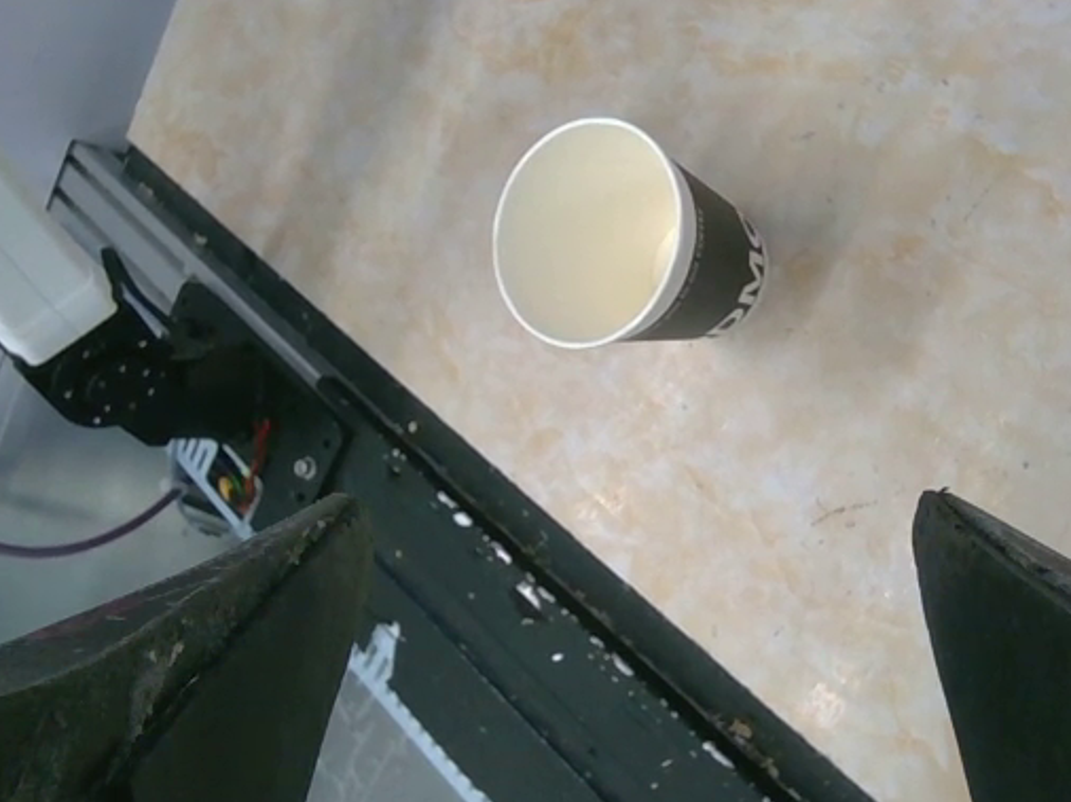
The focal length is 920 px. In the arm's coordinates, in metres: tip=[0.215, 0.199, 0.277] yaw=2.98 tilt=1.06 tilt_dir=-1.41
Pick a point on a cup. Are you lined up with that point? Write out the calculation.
Cup: pixel (629, 252)
Going straight down, the gripper lands at: (962, 494)
Error right in the picture ~ -0.144 m
Error up in the picture ~ 0.113 m
Picture right, in the arm's axes = (cos(yaw), sin(yaw)) = (cos(2.98), sin(2.98)) = (-0.987, 0.161)
Picture up, in the arm's axes = (-sin(yaw), cos(yaw)) = (-0.161, -0.987)
Move = error right * picture right + error up * picture up = -0.144 * (-0.987, 0.161) + 0.113 * (-0.161, -0.987) = (0.124, -0.135) m
New position = tip + move = (0.215, 0.199) + (0.124, -0.135) = (0.339, 0.064) m
Distance to move = sqrt(0.124**2 + (-0.135)**2) = 0.183 m
Lined up (within 0.02 m)? 0.183 >= 0.02, so no
